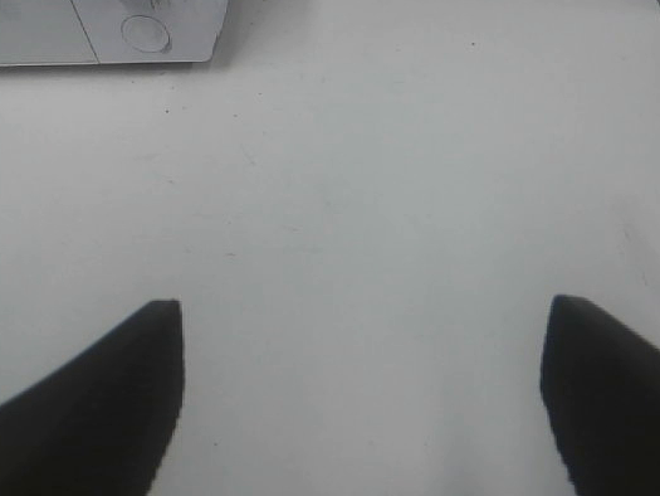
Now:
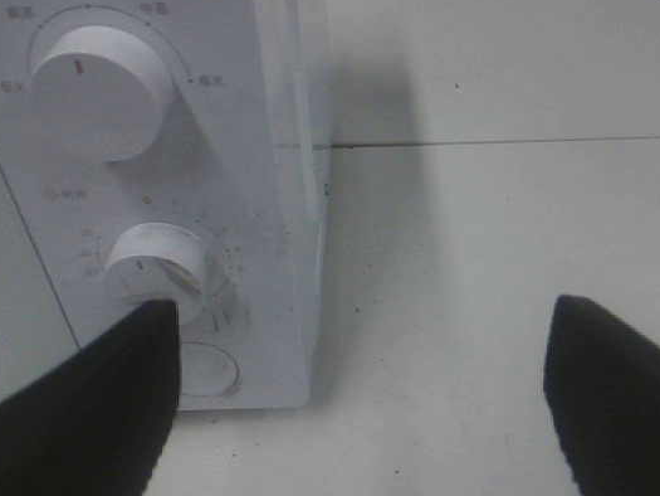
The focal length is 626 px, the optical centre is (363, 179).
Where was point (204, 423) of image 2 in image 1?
[156, 75]
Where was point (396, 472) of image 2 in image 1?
[261, 95]
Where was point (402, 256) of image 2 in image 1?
out of view
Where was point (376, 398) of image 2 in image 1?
[256, 65]
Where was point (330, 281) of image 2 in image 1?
[236, 9]
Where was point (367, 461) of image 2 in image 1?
[246, 91]
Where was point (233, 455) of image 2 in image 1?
[172, 88]
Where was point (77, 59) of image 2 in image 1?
out of view
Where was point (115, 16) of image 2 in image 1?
out of view
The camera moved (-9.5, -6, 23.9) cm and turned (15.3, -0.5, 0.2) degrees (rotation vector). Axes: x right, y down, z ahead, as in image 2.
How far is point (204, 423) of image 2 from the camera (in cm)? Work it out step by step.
In image 1: (156, 75)
Lens distortion: small
Without the rotation = (156, 75) rotated by (-15.3, 0.5, -0.2) degrees = (164, 244)
Disparity in y = 244 − 423 = -179 px
Pixels from centre = 244 − 179 = 65 px
Depth = (focal length × move down − pixels from centre × move ahead) ÷ disparity = (626 × (-6) − 65 × 23.9) ÷ (-179) = (-3756 − 1553.5) ÷ (-179) = -5309.5 ÷ (-179) = 29.7 cm
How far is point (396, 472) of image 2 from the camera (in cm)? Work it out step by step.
In image 1: (261, 95)
Lens distortion: small
Without the rotation = (261, 95) rotated by (-15.3, 0.5, -0.2) degrees = (267, 264)
Disparity in y = 264 − 472 = -208 px
Pixels from centre = 264 − 179 = 85 px
Depth = (focal length × move down − pixels from centre × move ahead) ÷ disparity = (626 × (-6) − 85 × 23.9) ÷ (-208) = (-3756 − 2031.5) ÷ (-208) = -5787.5 ÷ (-208) = 27.8 cm
